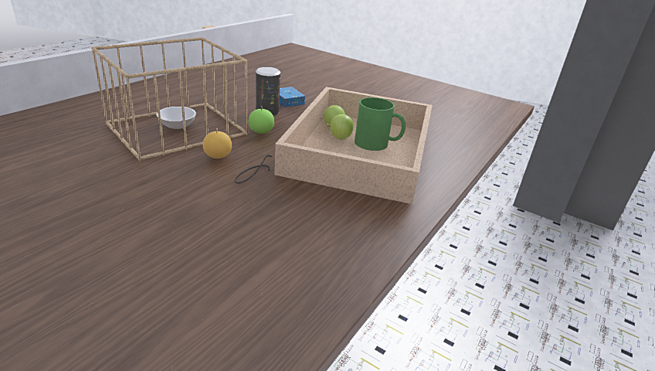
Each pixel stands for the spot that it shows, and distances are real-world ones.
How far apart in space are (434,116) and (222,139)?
67.4cm

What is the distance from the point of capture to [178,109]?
1.157 meters

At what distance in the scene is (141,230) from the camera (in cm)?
76.6

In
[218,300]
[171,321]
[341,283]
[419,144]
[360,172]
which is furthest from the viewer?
[419,144]

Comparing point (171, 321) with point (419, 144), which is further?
point (419, 144)

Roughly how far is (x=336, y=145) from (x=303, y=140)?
0.278ft

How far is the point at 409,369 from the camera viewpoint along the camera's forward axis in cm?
162.2

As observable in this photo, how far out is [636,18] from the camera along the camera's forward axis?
198.6 cm

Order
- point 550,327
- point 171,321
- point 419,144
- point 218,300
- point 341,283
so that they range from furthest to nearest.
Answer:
1. point 550,327
2. point 419,144
3. point 341,283
4. point 218,300
5. point 171,321

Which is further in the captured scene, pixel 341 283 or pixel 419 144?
pixel 419 144

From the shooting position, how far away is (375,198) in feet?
3.012

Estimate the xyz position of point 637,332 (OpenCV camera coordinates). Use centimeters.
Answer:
(130.6, 62.0, 187.1)

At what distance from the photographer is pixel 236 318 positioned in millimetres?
620

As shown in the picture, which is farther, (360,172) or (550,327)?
(550,327)

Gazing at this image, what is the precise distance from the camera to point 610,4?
2017 millimetres

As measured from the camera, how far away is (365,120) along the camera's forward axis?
1068 millimetres

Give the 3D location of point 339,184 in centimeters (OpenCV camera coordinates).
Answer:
(2.5, -0.2, 93.3)

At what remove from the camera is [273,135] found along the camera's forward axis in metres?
1.133

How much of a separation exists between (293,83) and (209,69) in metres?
0.310

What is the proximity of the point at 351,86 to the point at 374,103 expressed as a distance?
1.375ft

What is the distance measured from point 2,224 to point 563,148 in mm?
2442

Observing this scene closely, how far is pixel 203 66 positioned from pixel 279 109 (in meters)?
0.352

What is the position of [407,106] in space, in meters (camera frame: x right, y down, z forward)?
(0.218, -0.216, 1.213)
